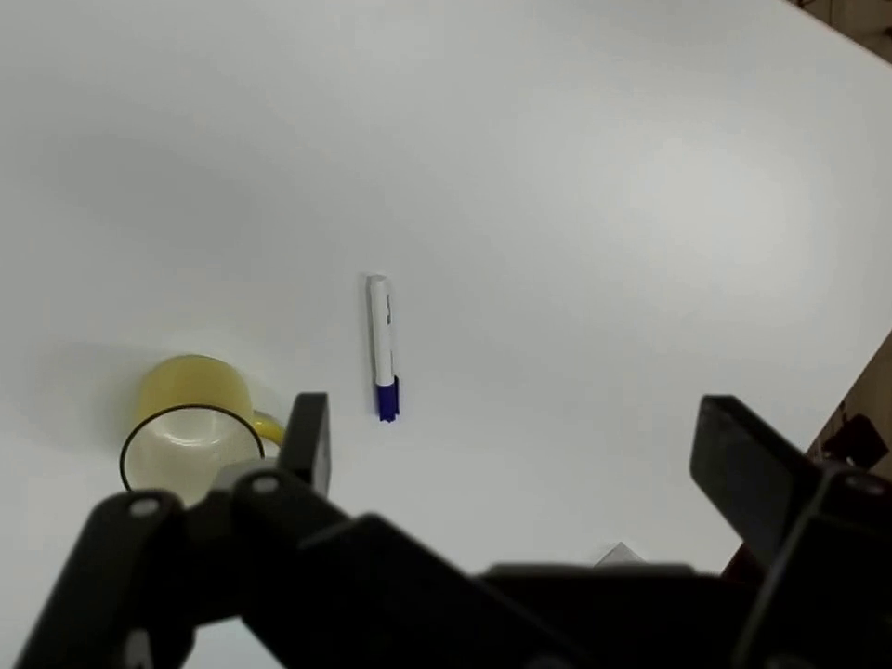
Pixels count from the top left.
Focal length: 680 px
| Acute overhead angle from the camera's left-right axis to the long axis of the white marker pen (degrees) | 90 |
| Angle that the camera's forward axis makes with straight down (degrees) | 33 |
